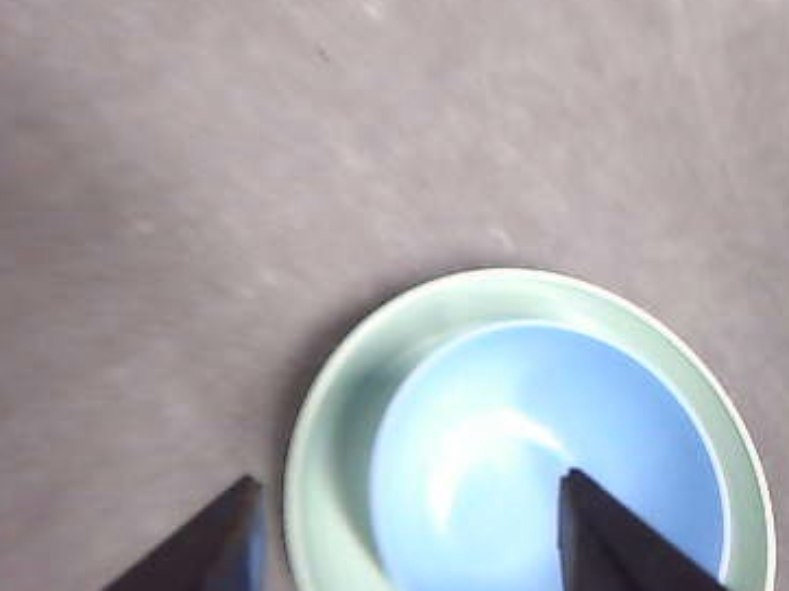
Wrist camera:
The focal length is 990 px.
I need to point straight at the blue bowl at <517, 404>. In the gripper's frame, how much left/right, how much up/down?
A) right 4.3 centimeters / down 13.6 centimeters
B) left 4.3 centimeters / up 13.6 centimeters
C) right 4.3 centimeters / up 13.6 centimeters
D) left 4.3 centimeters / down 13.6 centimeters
A
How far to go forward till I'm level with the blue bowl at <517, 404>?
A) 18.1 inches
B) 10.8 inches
B
